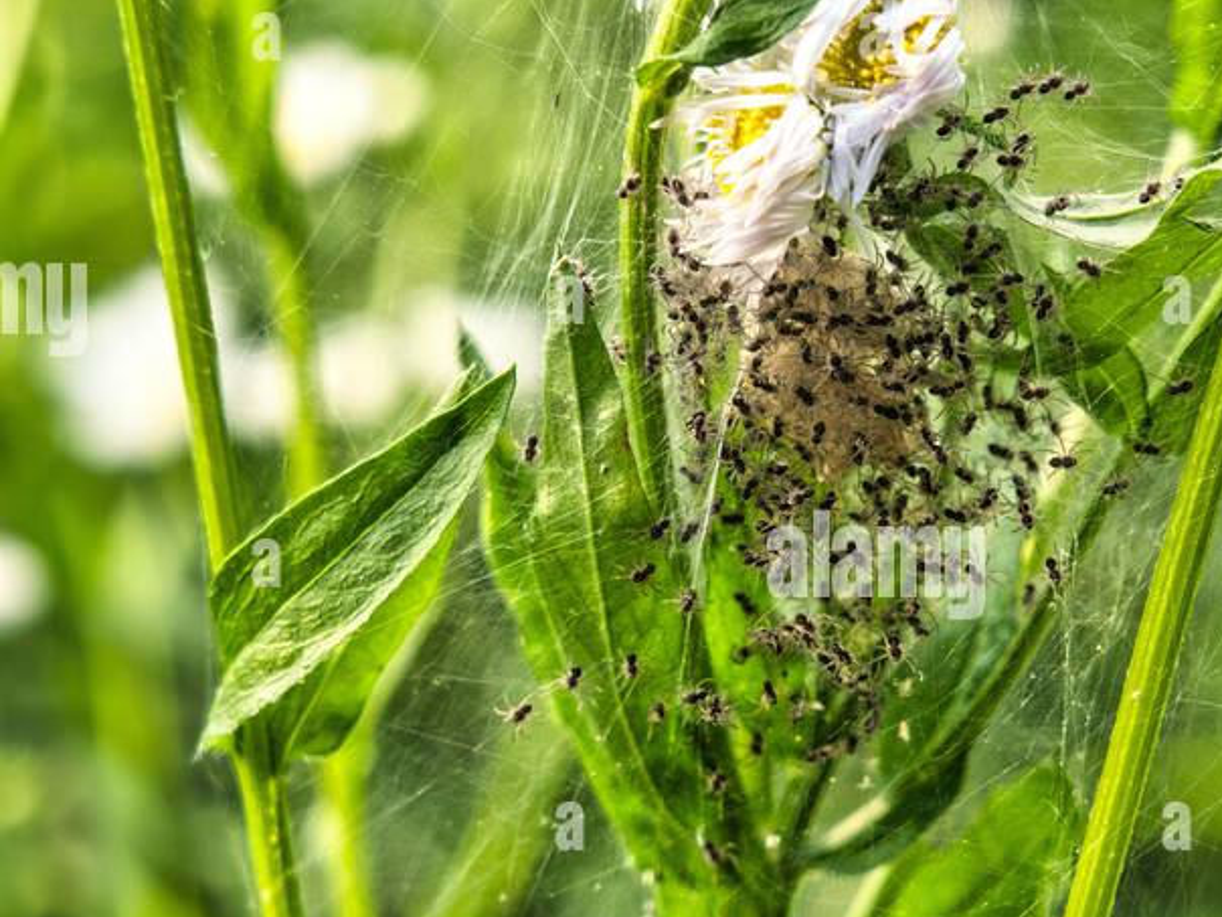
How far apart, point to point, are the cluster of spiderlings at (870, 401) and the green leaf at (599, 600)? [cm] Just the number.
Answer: 1.7
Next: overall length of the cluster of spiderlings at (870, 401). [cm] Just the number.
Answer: 3.2
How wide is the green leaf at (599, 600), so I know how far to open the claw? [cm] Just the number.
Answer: 0.9
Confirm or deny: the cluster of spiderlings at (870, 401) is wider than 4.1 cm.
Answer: No.
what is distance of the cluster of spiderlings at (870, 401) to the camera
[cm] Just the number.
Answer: 17.0
